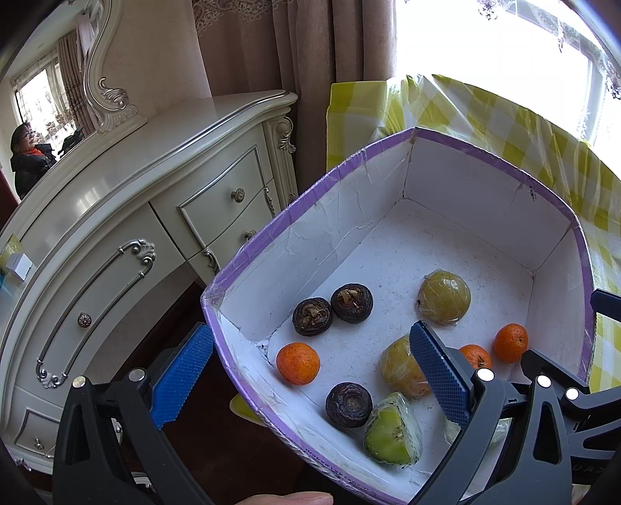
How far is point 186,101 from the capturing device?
0.584 meters

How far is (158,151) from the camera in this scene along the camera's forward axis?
28.5 centimetres

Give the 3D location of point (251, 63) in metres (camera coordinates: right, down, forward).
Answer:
(-0.164, -0.529, 0.473)

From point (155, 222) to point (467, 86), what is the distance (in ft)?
2.227

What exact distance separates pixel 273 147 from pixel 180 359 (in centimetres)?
50.7

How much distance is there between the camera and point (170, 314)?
949 millimetres

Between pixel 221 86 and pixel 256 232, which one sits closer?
pixel 256 232

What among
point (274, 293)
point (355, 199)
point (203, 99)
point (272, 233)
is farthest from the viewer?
point (203, 99)

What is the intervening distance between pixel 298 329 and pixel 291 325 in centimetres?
1.9

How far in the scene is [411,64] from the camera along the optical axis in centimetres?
40.4

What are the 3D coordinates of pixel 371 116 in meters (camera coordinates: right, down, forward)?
(0.065, -0.155, 0.224)

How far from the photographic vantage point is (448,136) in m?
0.230

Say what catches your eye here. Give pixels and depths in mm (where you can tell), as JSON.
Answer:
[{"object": "green wedge", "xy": [393, 431], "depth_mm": 126}, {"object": "cream dresser", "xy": [128, 218], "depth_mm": 278}, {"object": "mirror", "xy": [29, 155]}]

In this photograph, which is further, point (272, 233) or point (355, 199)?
point (355, 199)

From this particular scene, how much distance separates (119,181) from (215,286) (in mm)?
276

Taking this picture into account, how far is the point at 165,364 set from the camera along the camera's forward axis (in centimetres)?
6.9

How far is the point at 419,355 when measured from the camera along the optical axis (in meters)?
0.094

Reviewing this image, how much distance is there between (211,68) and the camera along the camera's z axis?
0.552m
